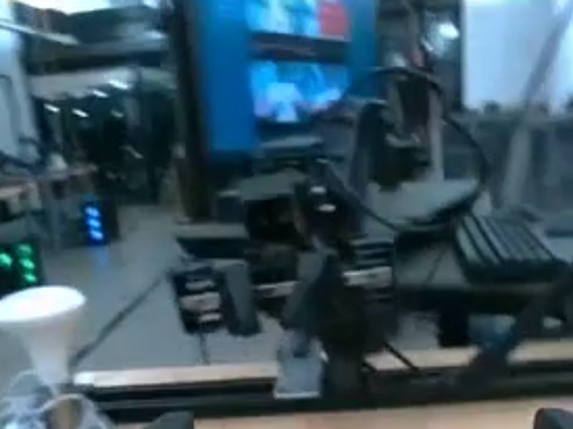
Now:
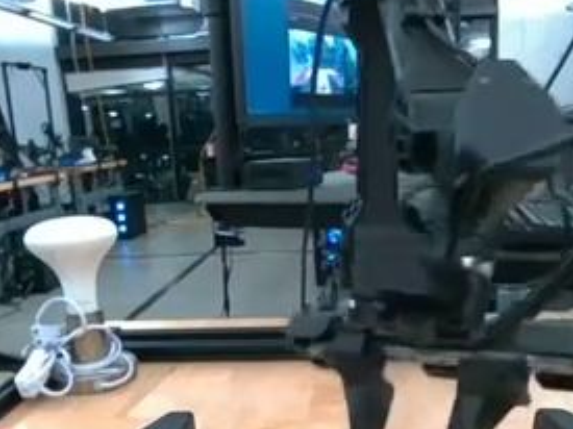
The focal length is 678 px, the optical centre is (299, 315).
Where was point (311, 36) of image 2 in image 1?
[273, 67]
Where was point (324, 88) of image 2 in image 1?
[287, 116]
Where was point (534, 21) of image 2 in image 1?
[499, 7]
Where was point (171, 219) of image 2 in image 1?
[145, 223]
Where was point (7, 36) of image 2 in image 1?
out of view
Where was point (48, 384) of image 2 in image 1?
out of view
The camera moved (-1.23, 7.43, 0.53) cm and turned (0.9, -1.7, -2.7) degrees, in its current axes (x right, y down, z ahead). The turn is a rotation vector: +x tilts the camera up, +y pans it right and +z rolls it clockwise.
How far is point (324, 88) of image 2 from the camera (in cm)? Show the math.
Same point in image 1: (287, 116)
Lens distortion: small
Without the rotation = (287, 116) rotated by (-0.9, 1.7, 2.7) degrees = (316, 128)
Parallax in y = 128 − 88 = 40 px
Pixels from centre = 128 − 315 = -187 px
Depth = (focal length × move down − pixels from centre × move ahead) ÷ parallax = (678 × 7.43 − (-187) × 0.53) ÷ 40 = (5037.54 − (-99.11)) ÷ 40 = 5136.65 ÷ 40 = 128.4 cm
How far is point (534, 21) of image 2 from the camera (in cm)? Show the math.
Same point in image 1: (499, 7)
Lens distortion: small
Without the rotation = (499, 7) rotated by (-0.9, 1.7, 2.7) degrees = (534, 27)
Parallax in y = 27 − 21 = 6 px, too small to triangulate
Depth ≈ 559.5 cm
